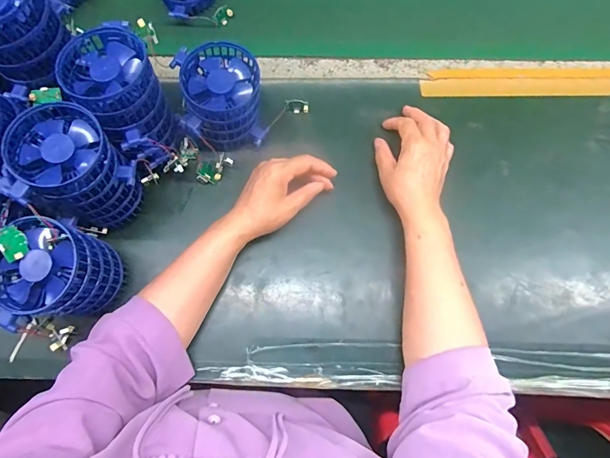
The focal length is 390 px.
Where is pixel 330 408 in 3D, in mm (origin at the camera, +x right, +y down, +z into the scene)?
(32, 236, 521)

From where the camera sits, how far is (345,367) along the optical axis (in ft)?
1.491

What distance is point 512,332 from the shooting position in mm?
483

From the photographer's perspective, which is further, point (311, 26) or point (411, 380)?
point (311, 26)

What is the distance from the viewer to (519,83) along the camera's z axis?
1.832ft

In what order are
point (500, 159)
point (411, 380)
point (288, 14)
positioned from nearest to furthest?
point (411, 380), point (500, 159), point (288, 14)

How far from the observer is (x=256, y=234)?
1.473 ft

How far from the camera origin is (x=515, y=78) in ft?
1.837

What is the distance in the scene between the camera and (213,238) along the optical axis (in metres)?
0.436

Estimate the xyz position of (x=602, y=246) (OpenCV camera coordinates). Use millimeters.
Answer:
(360, 22, 518)

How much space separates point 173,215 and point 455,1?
2.152ft

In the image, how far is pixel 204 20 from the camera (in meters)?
0.548

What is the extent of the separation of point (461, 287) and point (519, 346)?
112 millimetres

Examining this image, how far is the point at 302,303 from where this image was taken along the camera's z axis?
477 mm

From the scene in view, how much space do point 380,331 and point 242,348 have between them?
16.2cm

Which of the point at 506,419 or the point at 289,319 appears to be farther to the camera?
the point at 289,319

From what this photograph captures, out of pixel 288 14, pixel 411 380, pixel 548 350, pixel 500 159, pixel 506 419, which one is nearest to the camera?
pixel 506 419

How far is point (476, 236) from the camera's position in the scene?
521 millimetres

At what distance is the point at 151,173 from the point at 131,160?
47 mm

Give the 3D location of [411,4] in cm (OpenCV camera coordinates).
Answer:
(17.3, -37.0, 66.6)

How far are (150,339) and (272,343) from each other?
14.0cm

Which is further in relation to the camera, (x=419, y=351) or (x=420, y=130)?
(x=420, y=130)

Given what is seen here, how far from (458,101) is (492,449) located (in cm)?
42.2
